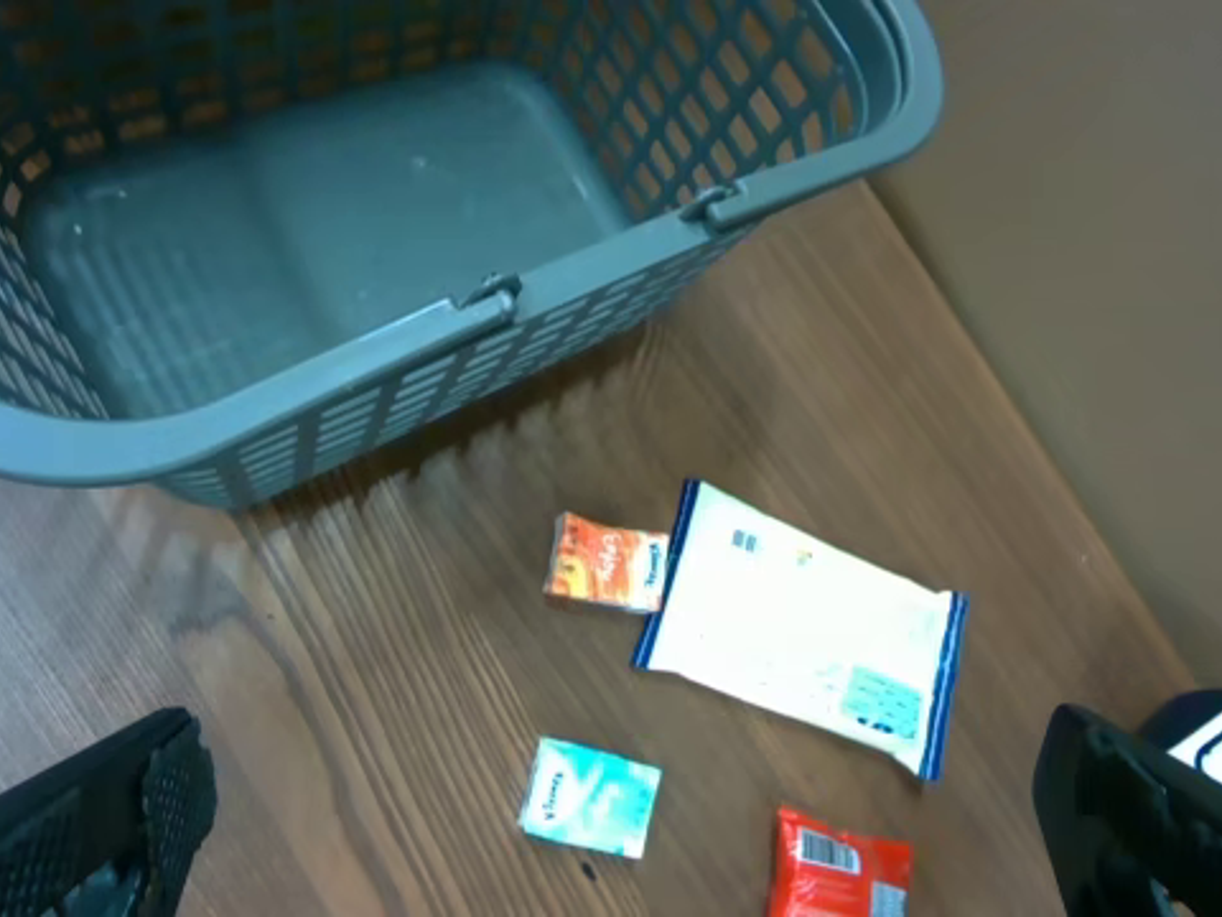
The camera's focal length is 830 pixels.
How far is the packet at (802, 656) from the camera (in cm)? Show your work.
Physical span ≈ 12.0 cm
Edges: (780, 712), (843, 553)
Span in the image = √((843 − 780)² + (712 − 553)²) = 171 px
Distance from the camera = focal length × physical span ÷ span in the image = 830 × 12.0 ÷ 171 = 58.2 cm
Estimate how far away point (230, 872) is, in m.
0.442
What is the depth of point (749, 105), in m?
0.458
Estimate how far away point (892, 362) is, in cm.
69.7
